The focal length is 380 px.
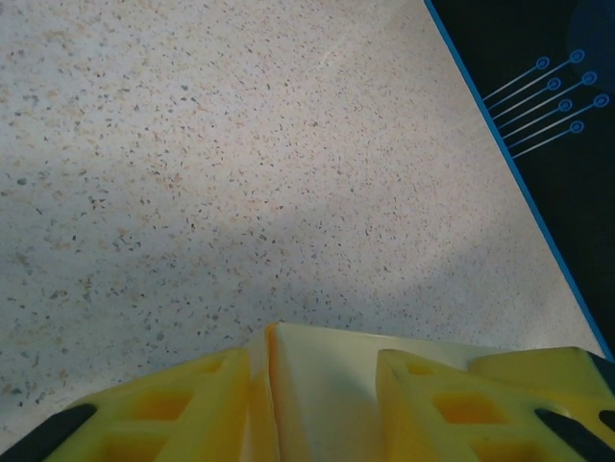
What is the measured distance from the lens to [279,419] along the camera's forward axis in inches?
3.32

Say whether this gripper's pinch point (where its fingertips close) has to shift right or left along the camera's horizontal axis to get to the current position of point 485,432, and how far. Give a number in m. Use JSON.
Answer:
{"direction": "right", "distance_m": 0.026}

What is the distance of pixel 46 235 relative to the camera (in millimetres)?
159

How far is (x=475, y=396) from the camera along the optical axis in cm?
6.9

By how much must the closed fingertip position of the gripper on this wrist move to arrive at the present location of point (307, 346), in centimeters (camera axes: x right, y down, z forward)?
(-0.1, -0.4, 0.7)

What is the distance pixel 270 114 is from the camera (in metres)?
0.27

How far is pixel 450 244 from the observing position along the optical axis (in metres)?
0.37

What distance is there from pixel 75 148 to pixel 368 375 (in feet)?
0.56

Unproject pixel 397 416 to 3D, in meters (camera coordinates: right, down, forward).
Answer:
(0.018, 0.037, 0.074)

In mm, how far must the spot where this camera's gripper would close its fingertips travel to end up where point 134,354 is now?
107

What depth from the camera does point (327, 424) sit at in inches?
3.33

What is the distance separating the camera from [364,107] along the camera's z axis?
362mm

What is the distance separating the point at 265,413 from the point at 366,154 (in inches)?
11.00

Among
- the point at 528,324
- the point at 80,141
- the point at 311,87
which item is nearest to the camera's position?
the point at 80,141

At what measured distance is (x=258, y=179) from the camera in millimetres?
245

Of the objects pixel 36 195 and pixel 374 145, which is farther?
pixel 374 145

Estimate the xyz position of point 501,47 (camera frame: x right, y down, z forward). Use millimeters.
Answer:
(315, -297, 602)

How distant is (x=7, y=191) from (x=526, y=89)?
0.68 metres

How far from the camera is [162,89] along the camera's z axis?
8.75 inches

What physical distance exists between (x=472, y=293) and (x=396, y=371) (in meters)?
0.33

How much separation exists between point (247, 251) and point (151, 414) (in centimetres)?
15.0

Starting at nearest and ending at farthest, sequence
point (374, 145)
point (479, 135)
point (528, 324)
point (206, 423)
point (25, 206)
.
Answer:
point (206, 423) → point (25, 206) → point (374, 145) → point (528, 324) → point (479, 135)

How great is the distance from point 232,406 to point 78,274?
0.12m

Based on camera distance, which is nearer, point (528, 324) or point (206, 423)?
point (206, 423)

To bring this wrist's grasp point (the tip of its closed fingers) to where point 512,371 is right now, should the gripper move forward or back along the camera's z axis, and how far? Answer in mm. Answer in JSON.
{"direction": "forward", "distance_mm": 29}

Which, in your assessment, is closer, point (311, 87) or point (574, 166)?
point (311, 87)

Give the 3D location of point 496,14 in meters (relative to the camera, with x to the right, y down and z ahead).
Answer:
(0.305, -0.347, 0.597)
